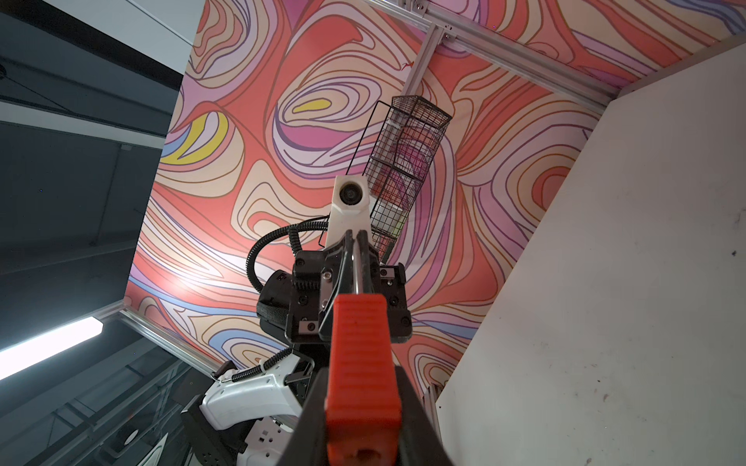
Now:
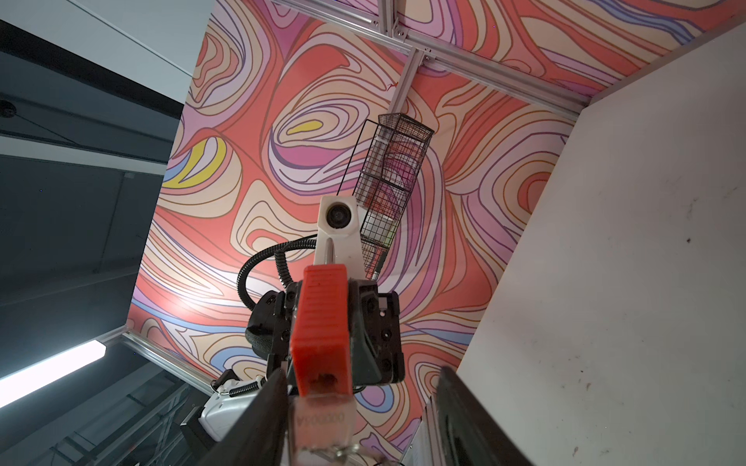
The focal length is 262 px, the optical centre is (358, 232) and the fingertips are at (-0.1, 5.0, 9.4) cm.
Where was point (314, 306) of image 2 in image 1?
[351, 356]
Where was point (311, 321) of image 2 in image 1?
[350, 379]
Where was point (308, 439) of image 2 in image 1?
out of view
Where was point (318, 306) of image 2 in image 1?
[357, 355]
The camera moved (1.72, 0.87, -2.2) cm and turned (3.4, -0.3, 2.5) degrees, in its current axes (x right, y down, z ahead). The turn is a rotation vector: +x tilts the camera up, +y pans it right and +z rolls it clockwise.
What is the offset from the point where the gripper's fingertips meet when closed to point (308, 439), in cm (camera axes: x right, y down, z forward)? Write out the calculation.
Match in image 1: out of view, so can't triangulate
Depth by eye ≈ 8.7 cm
Right of the camera ≈ -1.6 cm
Down from the camera ≈ 6.5 cm
Offset = (right, down, depth) - fingertips = (-1.6, 6.5, 8.7) - (-0.1, 5.0, 9.4) = (-1.5, 1.5, -0.7) cm
Between the fingers? yes
